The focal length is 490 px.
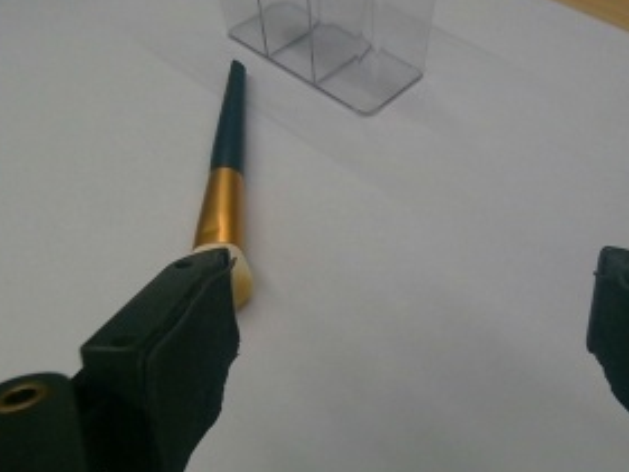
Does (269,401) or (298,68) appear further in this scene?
(298,68)

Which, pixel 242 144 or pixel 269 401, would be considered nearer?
pixel 269 401

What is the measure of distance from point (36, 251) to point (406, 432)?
0.185 meters

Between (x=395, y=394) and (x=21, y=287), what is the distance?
0.170m

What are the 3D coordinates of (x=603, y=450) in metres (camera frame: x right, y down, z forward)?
(0.109, 0.081, 0.171)

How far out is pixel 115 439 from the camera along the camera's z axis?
67 mm

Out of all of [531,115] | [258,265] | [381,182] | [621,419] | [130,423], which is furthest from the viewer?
[531,115]

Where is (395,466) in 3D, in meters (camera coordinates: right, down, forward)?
(0.029, 0.084, 0.173)

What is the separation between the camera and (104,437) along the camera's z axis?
67mm

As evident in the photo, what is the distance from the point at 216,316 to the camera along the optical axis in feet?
0.281

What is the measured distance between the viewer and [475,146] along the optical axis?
0.270 m

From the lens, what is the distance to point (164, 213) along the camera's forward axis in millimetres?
250

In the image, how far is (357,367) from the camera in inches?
7.74

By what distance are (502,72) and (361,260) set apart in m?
0.176

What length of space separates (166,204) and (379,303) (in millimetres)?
118

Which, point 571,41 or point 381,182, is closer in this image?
point 381,182

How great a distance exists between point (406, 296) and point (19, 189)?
20.2cm

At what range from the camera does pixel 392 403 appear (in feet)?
0.614

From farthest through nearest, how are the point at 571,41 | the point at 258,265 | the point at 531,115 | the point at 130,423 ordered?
the point at 571,41 → the point at 531,115 → the point at 258,265 → the point at 130,423

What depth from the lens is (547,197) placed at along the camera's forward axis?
0.802 ft

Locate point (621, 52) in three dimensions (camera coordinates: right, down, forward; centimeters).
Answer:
(21.4, -12.9, 31.9)

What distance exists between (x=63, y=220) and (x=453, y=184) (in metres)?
0.195

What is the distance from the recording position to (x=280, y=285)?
22.2 cm
